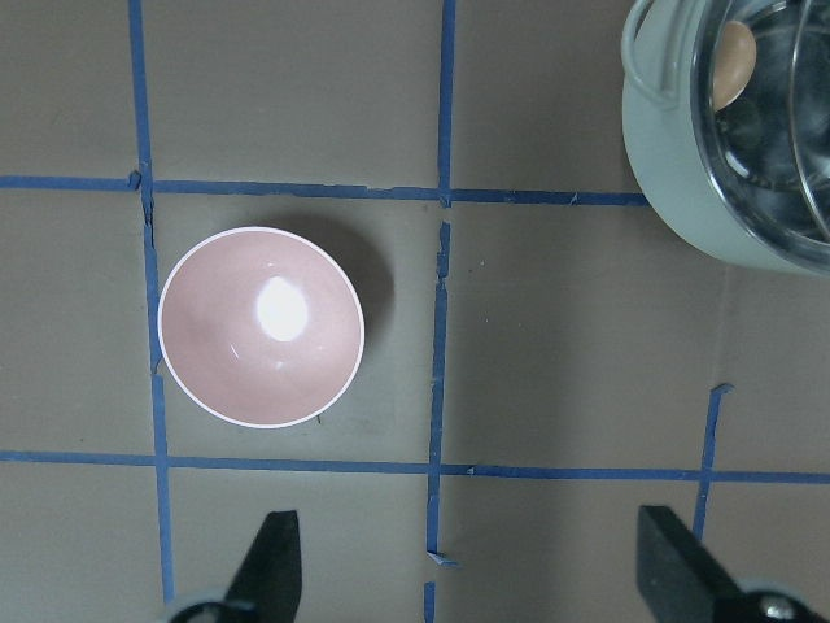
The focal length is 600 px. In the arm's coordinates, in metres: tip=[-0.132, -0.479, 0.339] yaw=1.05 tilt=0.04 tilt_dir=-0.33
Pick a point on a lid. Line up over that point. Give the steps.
Lid: pixel (765, 146)
Going straight down, the gripper lands at: (433, 320)
Offset right in the image ≈ 0.239 m
Offset up in the image ≈ 0.130 m
Image right, in the arm's axes = (cos(yaw), sin(yaw)) = (cos(1.05), sin(1.05)) = (0.498, 0.867)
Image up, in the arm's axes = (-sin(yaw), cos(yaw)) = (-0.867, 0.498)
Move = offset right · image right + offset up · image up = 0.239 · (0.498, 0.867) + 0.130 · (-0.867, 0.498) = (0.006, 0.272) m
Goal = tip + move = (-0.132, -0.479) + (0.006, 0.272) = (-0.126, -0.207) m
Length of the move = √(0.006² + 0.272²) = 0.272 m
Lined up before the move (within 0.02 m)? 0.272 ≥ 0.02, so no
